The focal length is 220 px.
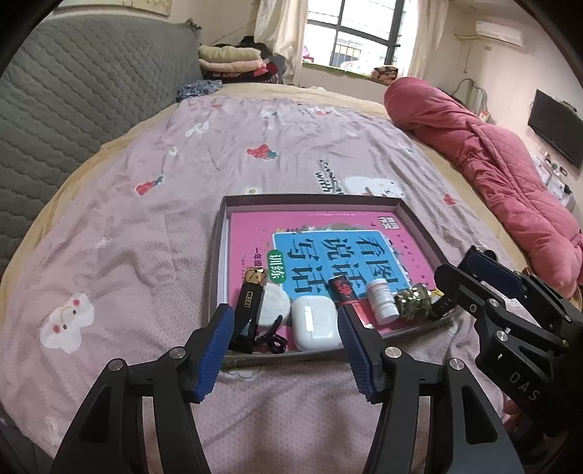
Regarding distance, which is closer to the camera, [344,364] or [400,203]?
[344,364]

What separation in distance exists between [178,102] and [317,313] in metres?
1.335

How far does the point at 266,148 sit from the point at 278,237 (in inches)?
11.68

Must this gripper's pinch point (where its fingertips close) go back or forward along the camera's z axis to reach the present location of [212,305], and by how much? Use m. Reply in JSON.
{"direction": "forward", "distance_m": 0.067}

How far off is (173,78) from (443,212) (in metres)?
1.383

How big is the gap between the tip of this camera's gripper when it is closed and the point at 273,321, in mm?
75

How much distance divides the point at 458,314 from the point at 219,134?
0.633 meters

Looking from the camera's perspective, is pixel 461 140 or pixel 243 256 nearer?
pixel 243 256

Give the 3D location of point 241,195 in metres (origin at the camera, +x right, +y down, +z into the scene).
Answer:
(-0.067, -0.078, 0.312)

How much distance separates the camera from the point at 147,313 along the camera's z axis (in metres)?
0.201

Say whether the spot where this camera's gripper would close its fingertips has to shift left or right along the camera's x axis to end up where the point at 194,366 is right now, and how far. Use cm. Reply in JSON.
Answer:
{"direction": "left", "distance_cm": 3.4}

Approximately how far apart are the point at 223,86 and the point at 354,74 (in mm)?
1890

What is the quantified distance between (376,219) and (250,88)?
1.317m

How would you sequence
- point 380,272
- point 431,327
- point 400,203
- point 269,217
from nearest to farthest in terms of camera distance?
point 431,327, point 380,272, point 269,217, point 400,203

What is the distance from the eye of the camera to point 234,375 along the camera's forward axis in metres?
0.171

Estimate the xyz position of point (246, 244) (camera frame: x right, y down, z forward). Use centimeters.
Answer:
(-5.3, -0.7, 28.5)

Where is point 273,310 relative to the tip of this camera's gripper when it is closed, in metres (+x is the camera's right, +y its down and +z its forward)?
(-0.013, 0.021, 0.075)

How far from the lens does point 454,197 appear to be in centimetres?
48.8

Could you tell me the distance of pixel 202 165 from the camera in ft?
1.364

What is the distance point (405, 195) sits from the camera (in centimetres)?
44.0

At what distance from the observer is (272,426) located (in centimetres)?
14.9

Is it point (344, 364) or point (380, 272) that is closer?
point (344, 364)

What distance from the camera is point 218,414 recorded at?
0.146m

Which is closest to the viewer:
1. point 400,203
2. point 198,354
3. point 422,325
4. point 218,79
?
point 198,354

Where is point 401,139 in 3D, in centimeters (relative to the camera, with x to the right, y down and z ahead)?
(43.4, -42.3, 70.7)

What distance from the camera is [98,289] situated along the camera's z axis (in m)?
0.202

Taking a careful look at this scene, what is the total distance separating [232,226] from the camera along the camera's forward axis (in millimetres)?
304
